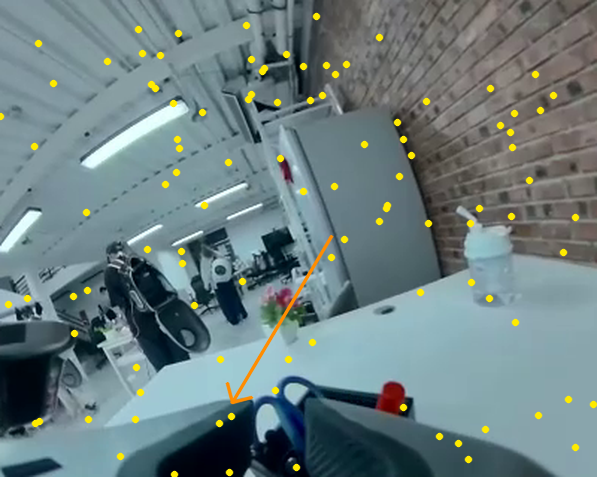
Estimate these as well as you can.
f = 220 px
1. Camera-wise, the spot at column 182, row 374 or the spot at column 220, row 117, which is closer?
The spot at column 182, row 374 is closest.
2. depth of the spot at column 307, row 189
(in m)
The depth is 1.06m.
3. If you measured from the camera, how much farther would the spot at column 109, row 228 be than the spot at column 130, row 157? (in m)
1.20m, approximately.
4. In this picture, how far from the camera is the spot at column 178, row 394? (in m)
Depth: 0.41m.
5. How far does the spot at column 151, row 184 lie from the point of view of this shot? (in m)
3.36m or so.
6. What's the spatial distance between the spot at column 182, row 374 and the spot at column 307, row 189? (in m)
It comes to 0.89m.
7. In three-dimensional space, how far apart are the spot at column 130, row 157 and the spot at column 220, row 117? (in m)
~1.30m
